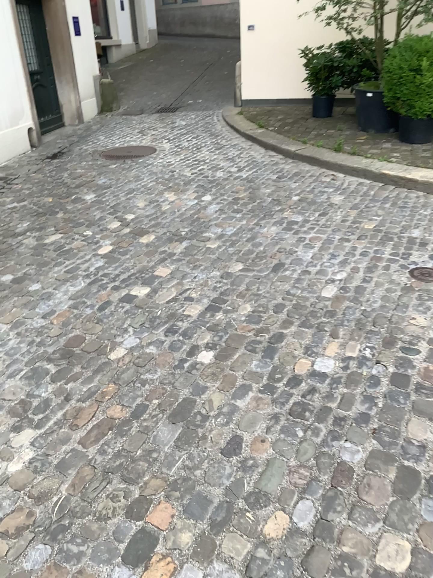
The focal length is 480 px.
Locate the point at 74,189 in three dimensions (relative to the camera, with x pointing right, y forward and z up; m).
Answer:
(-1.43, 4.88, 0.94)

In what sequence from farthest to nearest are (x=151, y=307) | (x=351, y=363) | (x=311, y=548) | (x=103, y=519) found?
(x=151, y=307) → (x=351, y=363) → (x=103, y=519) → (x=311, y=548)

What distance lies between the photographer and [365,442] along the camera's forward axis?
1.83m

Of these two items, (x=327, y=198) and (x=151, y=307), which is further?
(x=327, y=198)

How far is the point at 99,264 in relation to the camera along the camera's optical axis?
10.8ft

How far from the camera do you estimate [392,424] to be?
1898 millimetres

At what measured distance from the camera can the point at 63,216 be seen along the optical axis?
4254mm

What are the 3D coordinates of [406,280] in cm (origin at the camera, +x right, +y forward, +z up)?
(114, 288, 2)

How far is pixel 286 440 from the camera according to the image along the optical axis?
6.07ft

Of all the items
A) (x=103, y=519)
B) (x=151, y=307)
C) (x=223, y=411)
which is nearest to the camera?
(x=103, y=519)

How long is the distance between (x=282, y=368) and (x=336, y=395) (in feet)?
0.94

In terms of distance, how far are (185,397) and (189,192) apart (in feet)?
8.98

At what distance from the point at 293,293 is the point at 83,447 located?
1.47 meters

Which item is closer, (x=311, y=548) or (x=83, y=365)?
(x=311, y=548)

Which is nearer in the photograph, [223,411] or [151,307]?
[223,411]

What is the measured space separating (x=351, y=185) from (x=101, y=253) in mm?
2435

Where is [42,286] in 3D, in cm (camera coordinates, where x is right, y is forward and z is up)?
(-111, 308, -3)

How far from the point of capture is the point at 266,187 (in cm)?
447

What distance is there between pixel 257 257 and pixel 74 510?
2.04 meters

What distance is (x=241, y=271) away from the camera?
311 centimetres

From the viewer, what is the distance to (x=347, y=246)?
11.0ft

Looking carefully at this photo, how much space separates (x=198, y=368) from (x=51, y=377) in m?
0.69

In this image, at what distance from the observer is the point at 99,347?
245cm
